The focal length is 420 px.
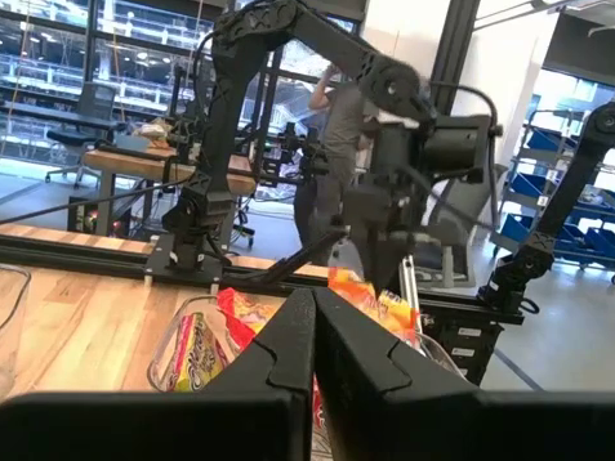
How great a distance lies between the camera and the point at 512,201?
4513 mm

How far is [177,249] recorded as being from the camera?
2.203ft

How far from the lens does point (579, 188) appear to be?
0.738m

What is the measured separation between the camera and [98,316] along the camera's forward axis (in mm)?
531

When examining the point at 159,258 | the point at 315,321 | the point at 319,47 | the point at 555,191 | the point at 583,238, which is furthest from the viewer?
the point at 583,238

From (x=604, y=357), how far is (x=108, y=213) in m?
3.222

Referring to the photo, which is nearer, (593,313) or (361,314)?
(361,314)

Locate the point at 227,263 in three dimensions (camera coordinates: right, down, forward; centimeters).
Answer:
(-14.1, 5.8, 72.4)

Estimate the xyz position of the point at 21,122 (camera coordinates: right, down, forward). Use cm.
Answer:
(-290.7, -109.5, 402.3)

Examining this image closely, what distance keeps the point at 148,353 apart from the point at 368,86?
0.411 metres

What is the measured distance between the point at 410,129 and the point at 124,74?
13.538ft

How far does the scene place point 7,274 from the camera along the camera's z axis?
582 mm

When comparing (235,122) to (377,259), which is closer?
(377,259)

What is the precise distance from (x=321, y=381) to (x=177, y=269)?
62.5cm

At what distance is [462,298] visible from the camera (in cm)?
84.0

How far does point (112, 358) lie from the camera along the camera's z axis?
1.483 feet

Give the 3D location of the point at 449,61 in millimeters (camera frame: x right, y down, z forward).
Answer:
(219, -263, 664)

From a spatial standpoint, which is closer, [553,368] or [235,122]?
[235,122]

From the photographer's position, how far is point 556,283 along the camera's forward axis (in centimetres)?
439.4

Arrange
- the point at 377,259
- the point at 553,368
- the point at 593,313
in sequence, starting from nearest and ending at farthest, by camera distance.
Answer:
1. the point at 377,259
2. the point at 553,368
3. the point at 593,313

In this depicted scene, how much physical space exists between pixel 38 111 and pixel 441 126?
4.249m

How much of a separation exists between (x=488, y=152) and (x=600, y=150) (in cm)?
34.6

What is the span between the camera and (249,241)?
3235mm
